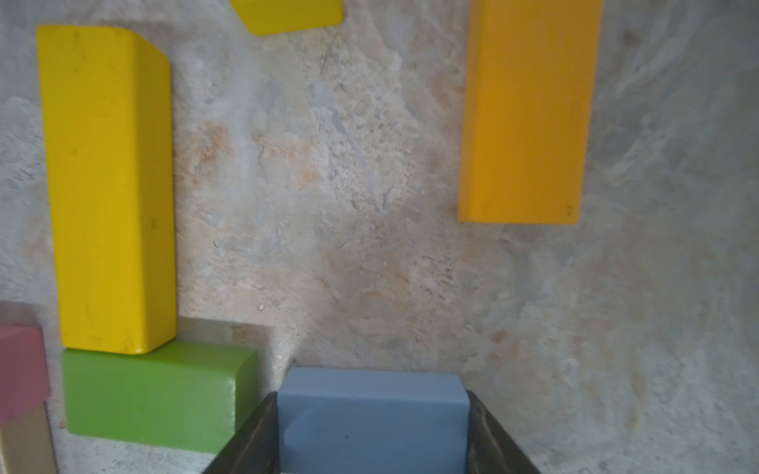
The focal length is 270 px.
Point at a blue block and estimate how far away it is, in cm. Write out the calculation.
Position in the image: (365, 422)
Edge pixels: (278, 420), (467, 420)
Apparent span = 467 - 278 = 189 px
Real span ≈ 5.8 cm
Depth = focal length × real span / apparent span = 270 × 5.8 / 189 = 8.3 cm
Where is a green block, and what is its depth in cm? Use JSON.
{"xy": [175, 397], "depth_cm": 8.9}
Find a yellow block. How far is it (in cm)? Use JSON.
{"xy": [104, 71], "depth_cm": 7.7}
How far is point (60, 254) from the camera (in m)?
0.085
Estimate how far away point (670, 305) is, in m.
0.089
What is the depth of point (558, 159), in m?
0.073
